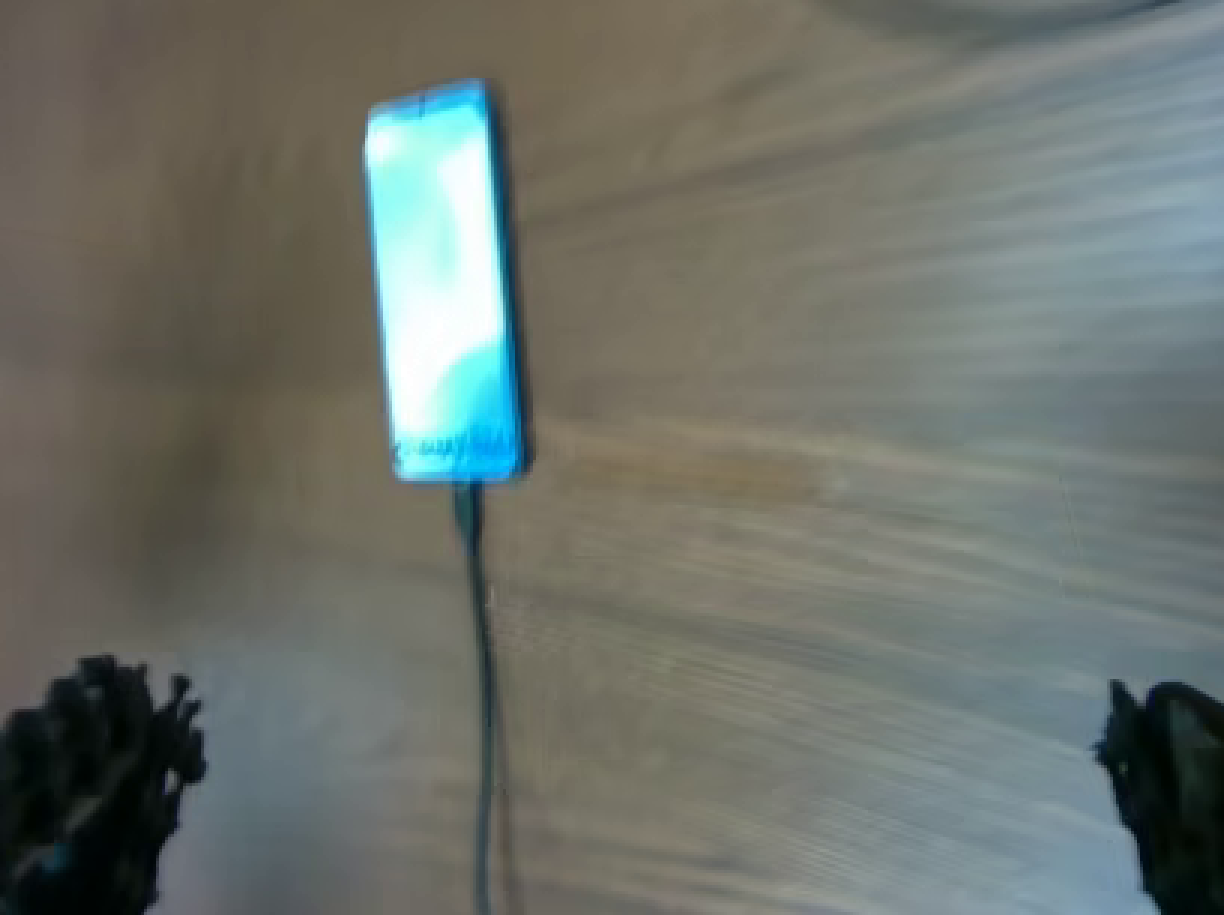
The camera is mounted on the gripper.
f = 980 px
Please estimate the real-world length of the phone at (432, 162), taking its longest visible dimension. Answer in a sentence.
The length of the phone at (432, 162) is about 0.162 m.
